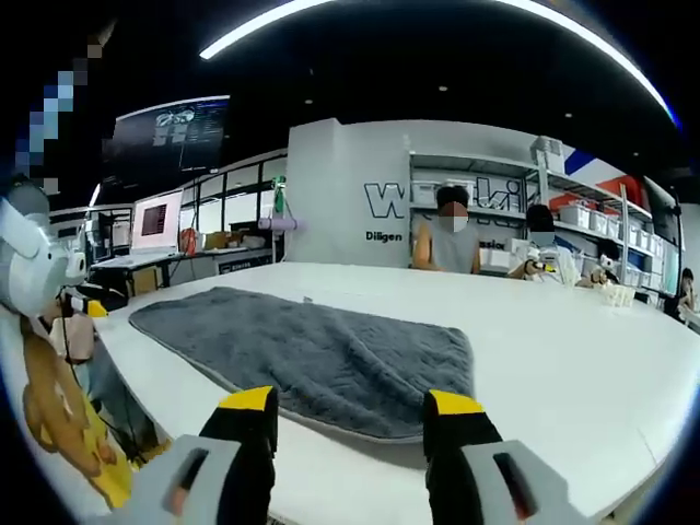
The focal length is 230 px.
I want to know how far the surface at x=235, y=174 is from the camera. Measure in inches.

152.7

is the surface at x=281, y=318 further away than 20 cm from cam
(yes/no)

Yes

